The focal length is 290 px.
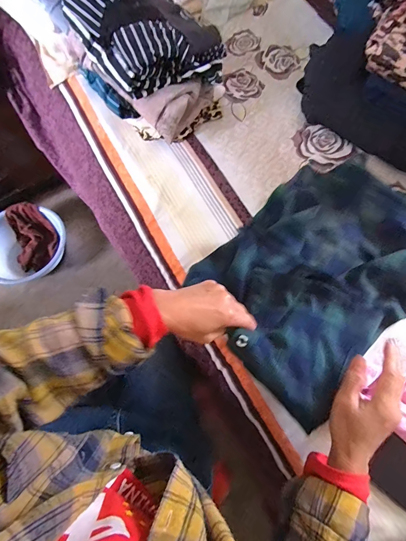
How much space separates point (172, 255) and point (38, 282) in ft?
3.12

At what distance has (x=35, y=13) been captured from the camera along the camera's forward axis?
71.7 cm

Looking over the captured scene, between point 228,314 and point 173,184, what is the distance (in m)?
0.38

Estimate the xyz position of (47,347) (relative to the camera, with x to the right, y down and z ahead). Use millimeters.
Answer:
(-165, 82, 306)

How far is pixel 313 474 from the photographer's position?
0.34 m

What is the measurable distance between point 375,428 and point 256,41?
92.9 centimetres

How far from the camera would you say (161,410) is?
50.3cm

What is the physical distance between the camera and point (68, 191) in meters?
1.37

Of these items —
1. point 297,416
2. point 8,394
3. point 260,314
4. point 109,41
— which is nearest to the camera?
point 8,394

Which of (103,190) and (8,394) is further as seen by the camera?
(103,190)

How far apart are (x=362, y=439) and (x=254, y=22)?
1019mm

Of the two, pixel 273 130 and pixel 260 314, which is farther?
pixel 273 130

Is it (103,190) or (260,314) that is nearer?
(260,314)

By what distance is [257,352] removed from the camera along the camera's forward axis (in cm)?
38.5

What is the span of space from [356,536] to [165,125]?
0.69 m

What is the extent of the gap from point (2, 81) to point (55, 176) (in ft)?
1.39

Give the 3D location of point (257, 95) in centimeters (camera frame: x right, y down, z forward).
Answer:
(13.5, -42.9, 71.4)

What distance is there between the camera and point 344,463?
32.5 cm

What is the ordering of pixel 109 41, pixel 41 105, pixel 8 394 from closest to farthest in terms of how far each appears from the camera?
1. pixel 8 394
2. pixel 109 41
3. pixel 41 105

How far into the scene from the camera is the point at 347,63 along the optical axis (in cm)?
58.8

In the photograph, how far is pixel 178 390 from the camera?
1.746ft

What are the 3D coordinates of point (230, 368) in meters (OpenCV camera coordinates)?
(0.052, 0.180, 0.515)

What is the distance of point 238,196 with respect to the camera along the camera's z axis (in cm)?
58.8
